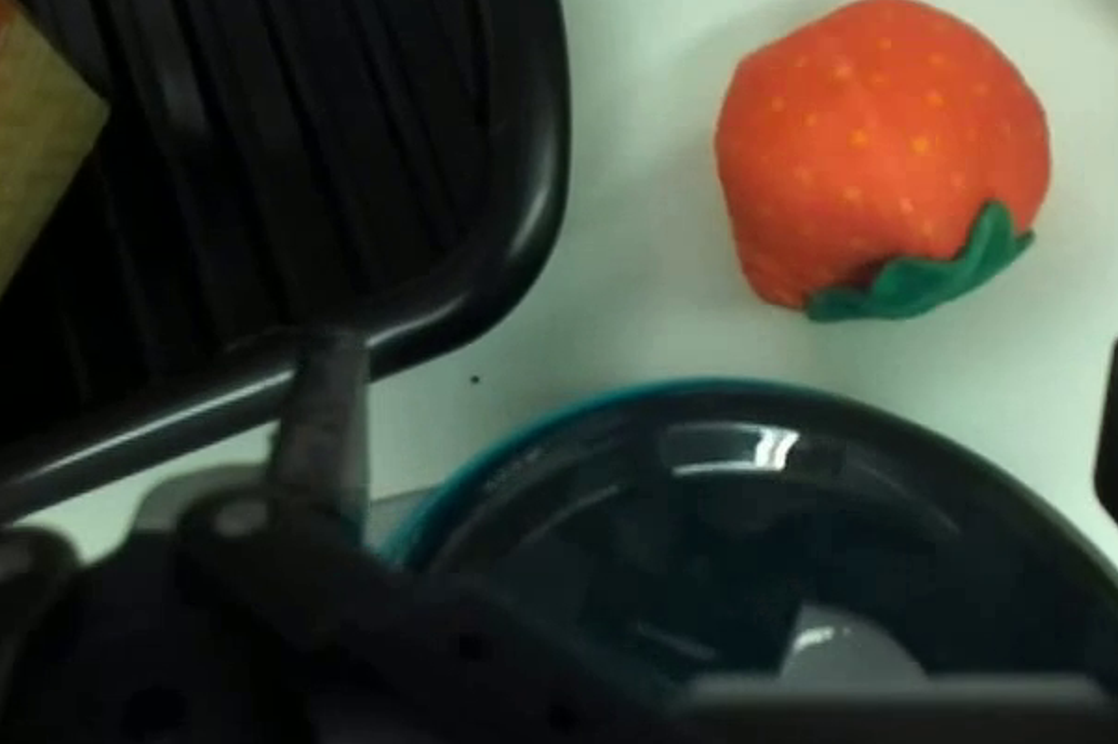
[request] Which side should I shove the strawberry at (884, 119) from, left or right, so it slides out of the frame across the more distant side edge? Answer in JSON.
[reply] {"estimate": "right"}
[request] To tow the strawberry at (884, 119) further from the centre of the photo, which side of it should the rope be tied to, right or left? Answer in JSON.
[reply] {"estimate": "right"}
